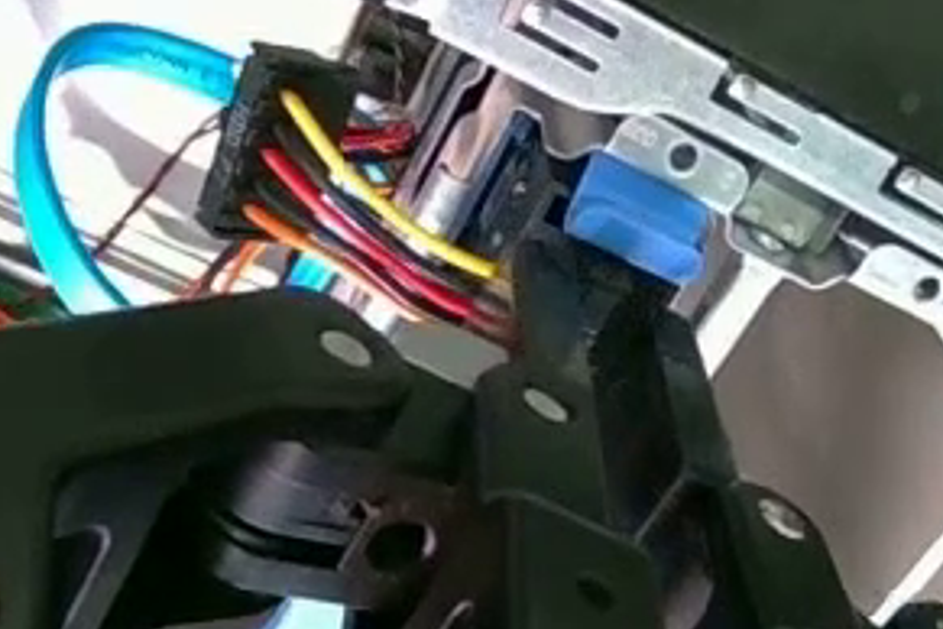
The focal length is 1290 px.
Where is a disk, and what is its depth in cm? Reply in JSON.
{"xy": [627, 228], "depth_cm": 15.1}
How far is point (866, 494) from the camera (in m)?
0.218
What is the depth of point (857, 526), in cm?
21.2
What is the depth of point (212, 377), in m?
0.098
